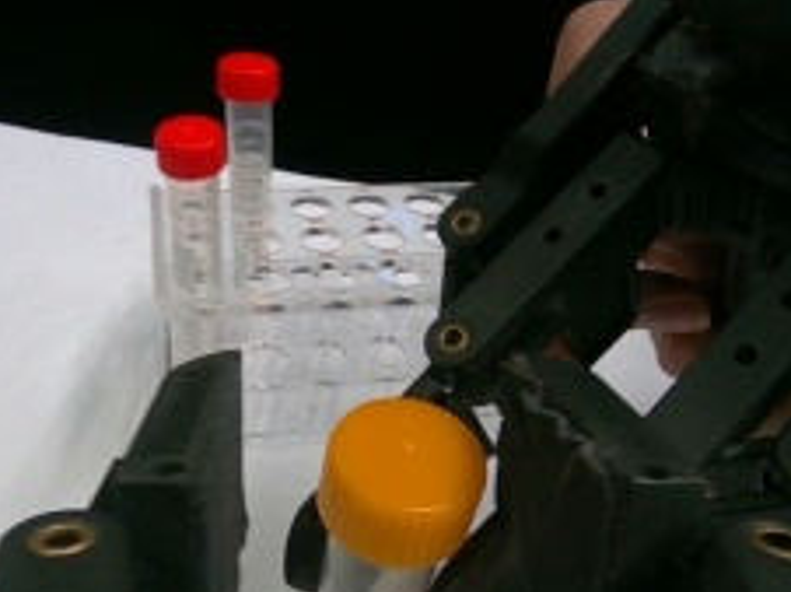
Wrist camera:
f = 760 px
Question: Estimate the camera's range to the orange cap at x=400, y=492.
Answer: around 3.7 inches

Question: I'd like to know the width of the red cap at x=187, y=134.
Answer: around 0.8 inches

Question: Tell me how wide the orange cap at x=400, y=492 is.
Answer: around 0.8 inches

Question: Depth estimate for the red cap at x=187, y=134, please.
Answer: around 8.9 inches

